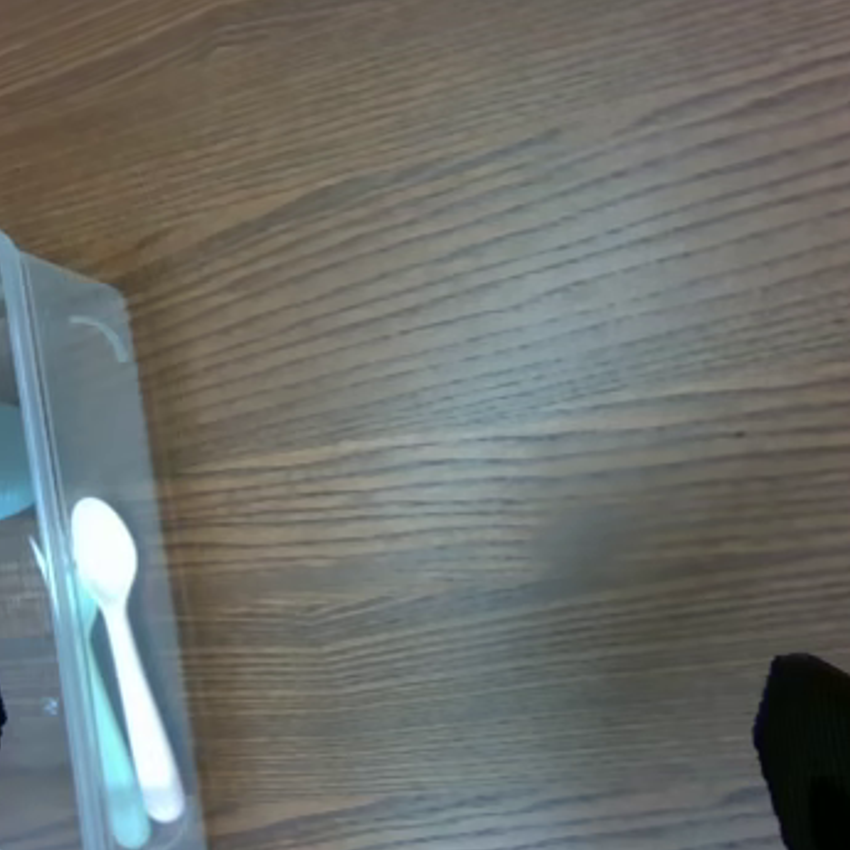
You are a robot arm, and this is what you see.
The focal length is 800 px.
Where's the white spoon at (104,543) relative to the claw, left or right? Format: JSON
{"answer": "left"}
